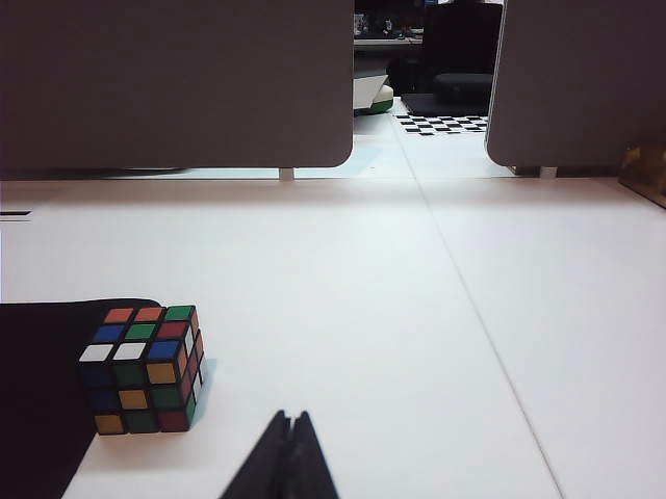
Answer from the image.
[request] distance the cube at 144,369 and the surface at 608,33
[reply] about 69.1cm
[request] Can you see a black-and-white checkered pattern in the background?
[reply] Yes, beyond the gap between the panels.
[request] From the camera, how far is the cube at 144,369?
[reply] about 27.6cm
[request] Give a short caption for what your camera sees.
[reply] Scrambled puzzle cube on a white table
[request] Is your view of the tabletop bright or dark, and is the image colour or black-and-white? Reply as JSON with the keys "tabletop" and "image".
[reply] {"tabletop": "bright", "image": "colour"}
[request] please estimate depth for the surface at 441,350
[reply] about 36.7cm
